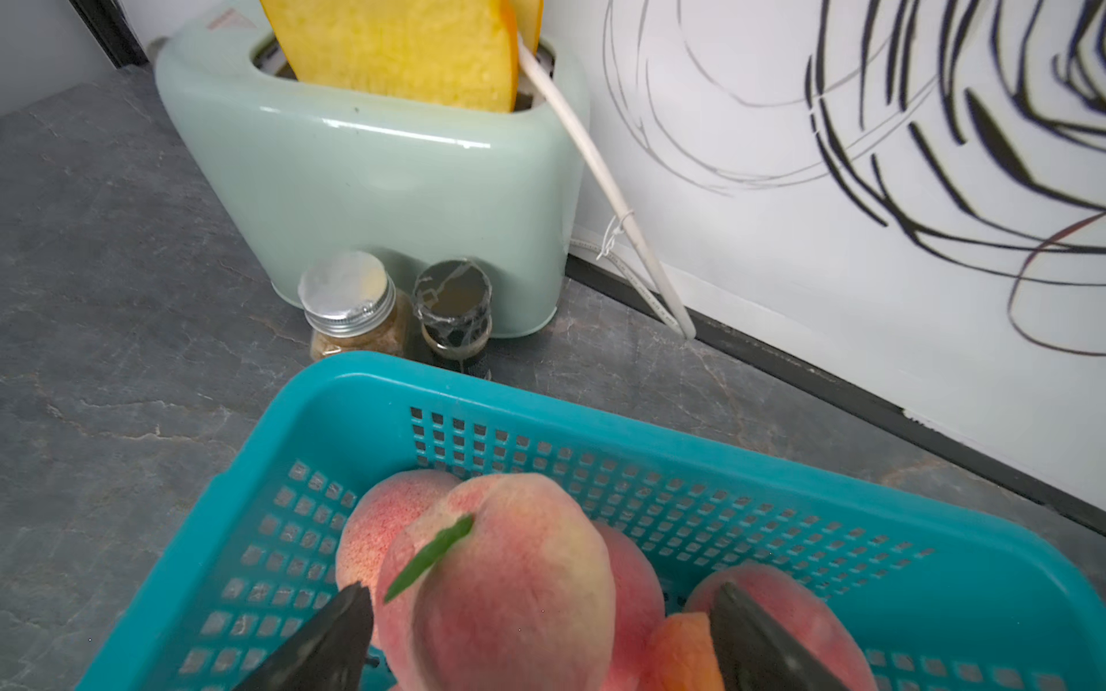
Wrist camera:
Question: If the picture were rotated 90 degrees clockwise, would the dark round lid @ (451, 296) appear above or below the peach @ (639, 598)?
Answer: above

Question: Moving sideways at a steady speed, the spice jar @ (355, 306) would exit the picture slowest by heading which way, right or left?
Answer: right

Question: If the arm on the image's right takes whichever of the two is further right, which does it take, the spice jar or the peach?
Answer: the peach

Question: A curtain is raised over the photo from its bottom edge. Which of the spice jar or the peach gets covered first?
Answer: the peach

